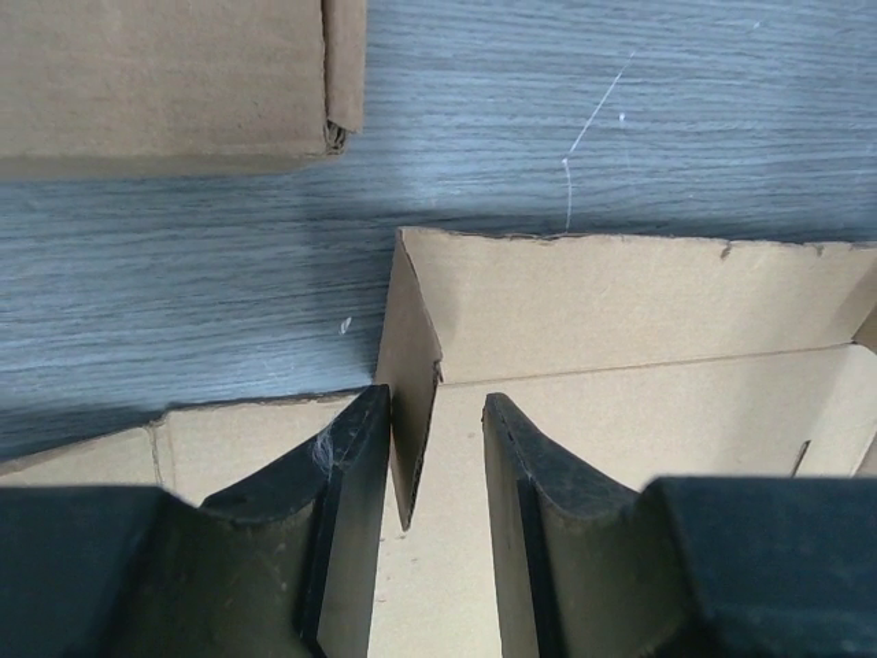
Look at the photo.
tool tip to the compact brown cardboard box at (119, 88), distance please
Answer in cm.
=> 10.1
